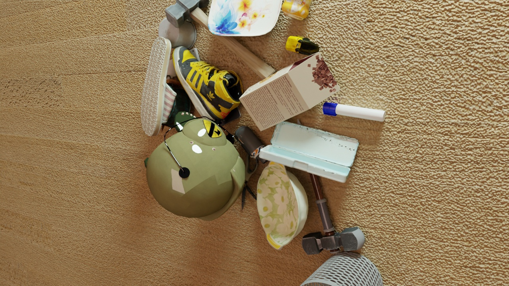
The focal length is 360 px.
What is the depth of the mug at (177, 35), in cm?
99.7
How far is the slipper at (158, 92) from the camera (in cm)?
97.8
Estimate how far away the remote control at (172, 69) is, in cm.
104.8
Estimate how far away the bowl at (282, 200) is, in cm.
87.3
